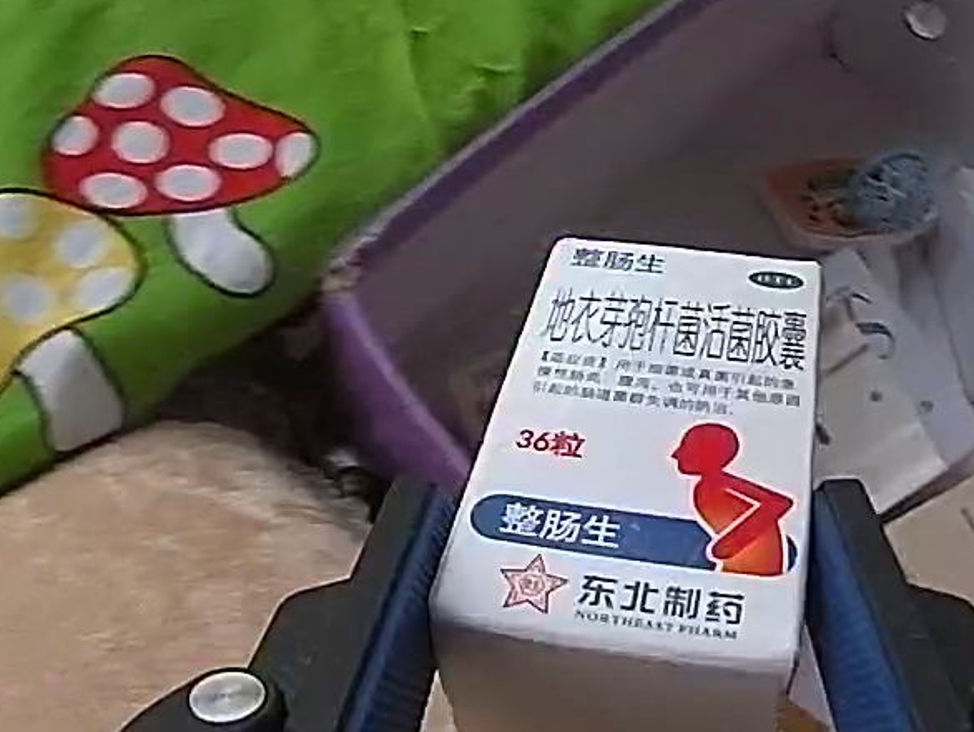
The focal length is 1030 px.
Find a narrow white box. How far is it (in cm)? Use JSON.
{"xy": [617, 611], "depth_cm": 10.1}
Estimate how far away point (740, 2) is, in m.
0.317
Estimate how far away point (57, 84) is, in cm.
22.0
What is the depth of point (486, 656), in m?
0.104
